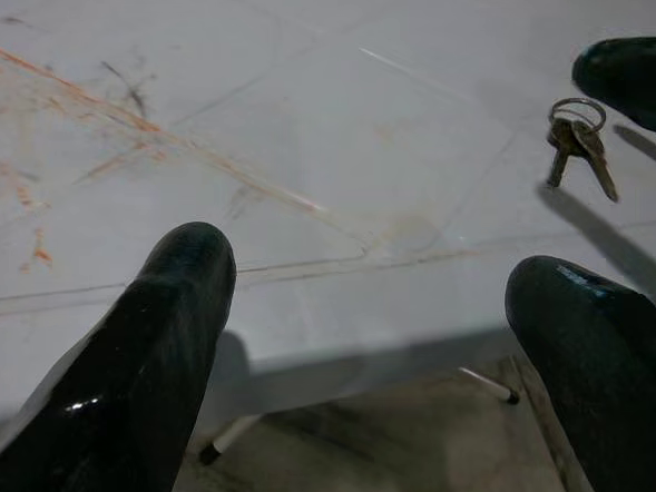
[request] Check if point (266, 391) is closer to camera than point (574, 169).
A: No
B: Yes
[reply] B: Yes
[request] Check if point (351, 193) is closer to camera than point (588, 139).
A: No
B: Yes
[reply] B: Yes
[request] How far is point (588, 139) from point (351, 193)?
A: 32.7 cm
B: 13.2 cm
C: 20.8 cm
D: 8.4 cm
[reply] B: 13.2 cm
[request] Range to point (633, 183)?
A: 21.6 cm
B: 14.4 cm
C: 32.3 cm
[reply] A: 21.6 cm
[request] Where along the depth axis is point (496, 184), counting from the camera?
A: 30.3 cm
B: 20.4 cm
[reply] B: 20.4 cm
